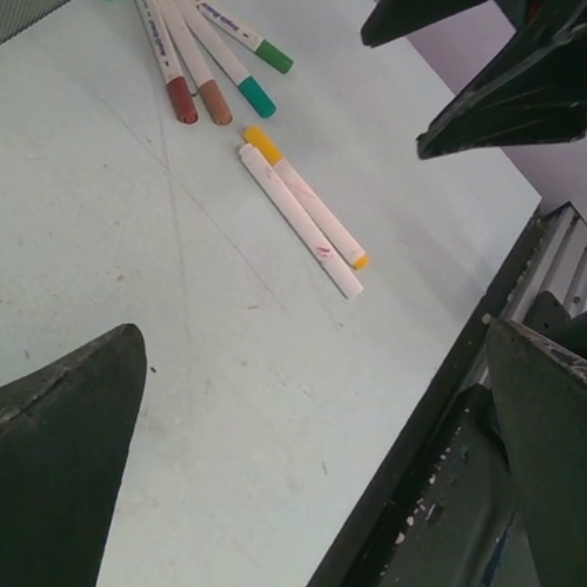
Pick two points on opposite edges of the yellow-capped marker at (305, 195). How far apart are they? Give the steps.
Real span ≈ 12.3 cm
Edges: (248, 128), (365, 267)
Apparent span = √((365 − 248)² + (267 − 128)²) = 182 px
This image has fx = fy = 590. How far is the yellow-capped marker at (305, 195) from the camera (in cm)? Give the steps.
Depth = focal length × real span ÷ apparent span = 590 × 12.3 ÷ 182 = 39.9 cm
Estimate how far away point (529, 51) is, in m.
0.249
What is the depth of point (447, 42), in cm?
68.1
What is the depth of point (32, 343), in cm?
25.0
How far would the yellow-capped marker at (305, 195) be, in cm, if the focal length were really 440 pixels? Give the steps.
Depth = focal length × real span ÷ apparent span = 440 × 12.3 ÷ 182 = 29.7 cm
